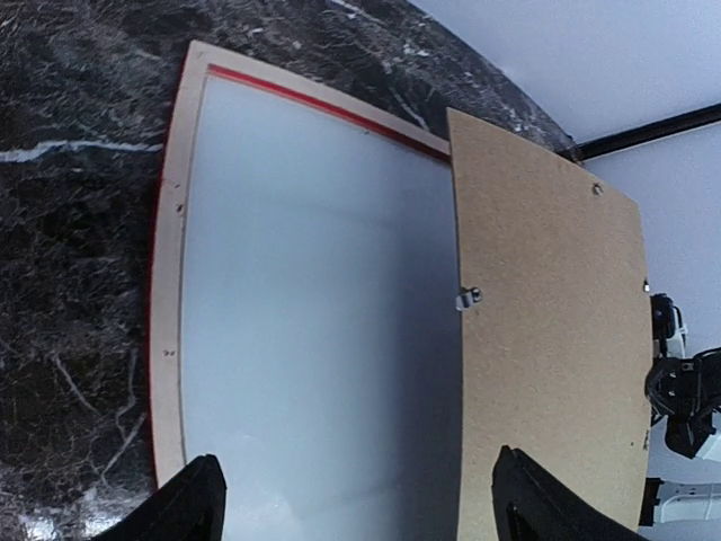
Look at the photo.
The z-distance from the camera to point [245, 54] is 9.6 inches.
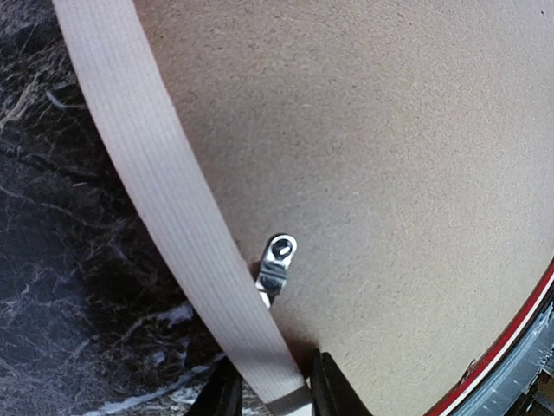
The z-distance from the camera to point [100, 321] is 3.0 inches.
